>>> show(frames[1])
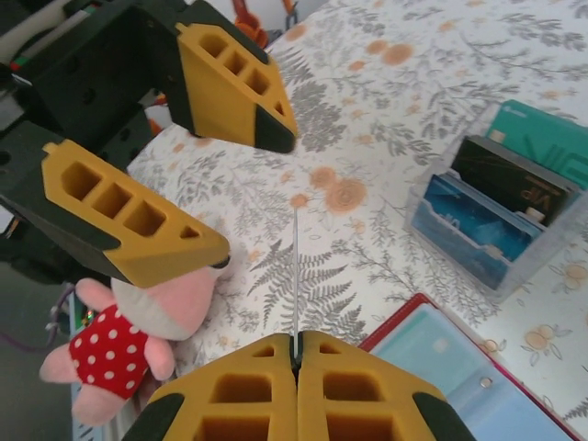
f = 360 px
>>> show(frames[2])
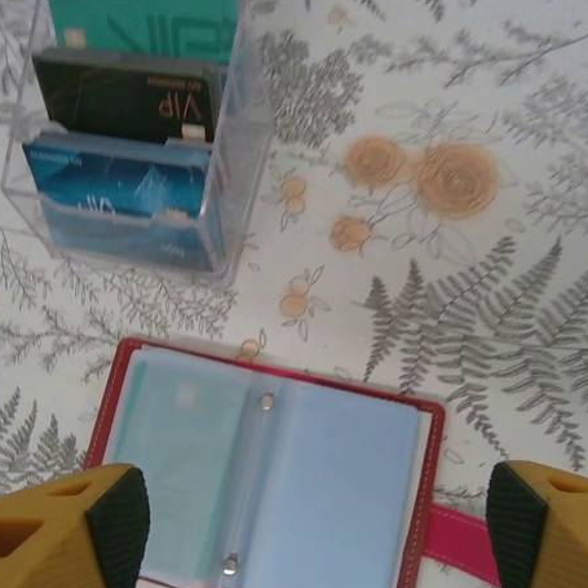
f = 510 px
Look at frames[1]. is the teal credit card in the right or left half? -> Right.
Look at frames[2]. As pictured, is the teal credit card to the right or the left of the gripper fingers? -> Left.
